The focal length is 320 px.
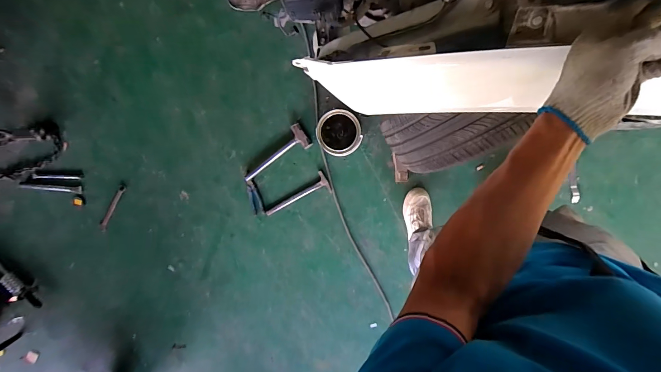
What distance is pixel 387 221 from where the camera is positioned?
1.350 metres

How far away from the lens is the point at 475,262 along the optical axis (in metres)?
0.342

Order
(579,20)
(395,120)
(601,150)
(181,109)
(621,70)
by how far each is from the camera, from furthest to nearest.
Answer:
(181,109) > (601,150) > (395,120) > (579,20) > (621,70)

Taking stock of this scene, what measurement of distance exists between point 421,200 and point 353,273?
42.1cm

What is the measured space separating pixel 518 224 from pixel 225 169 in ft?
4.030

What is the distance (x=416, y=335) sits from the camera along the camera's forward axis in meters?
0.287

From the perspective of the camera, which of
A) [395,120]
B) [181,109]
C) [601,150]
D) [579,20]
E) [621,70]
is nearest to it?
[621,70]

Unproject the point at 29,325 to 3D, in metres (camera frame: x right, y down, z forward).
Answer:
(-1.340, 0.620, 1.431)

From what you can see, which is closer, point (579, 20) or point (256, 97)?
point (579, 20)

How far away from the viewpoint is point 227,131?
1.390m

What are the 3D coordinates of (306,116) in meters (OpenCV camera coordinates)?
(-0.098, -0.287, 1.320)

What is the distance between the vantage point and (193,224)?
55.53 inches

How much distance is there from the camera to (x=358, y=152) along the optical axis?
134.0cm

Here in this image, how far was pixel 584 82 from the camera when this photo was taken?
12.52 inches

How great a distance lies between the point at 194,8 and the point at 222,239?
3.278 ft

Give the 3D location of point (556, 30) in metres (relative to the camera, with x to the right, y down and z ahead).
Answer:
(0.274, -0.189, 0.389)

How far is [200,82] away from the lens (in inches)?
55.73

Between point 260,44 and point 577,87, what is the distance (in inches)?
48.11

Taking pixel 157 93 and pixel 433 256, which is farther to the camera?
pixel 157 93

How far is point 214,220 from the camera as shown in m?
1.404

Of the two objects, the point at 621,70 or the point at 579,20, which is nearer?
the point at 621,70

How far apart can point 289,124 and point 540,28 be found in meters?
1.069

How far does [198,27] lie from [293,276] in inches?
45.34
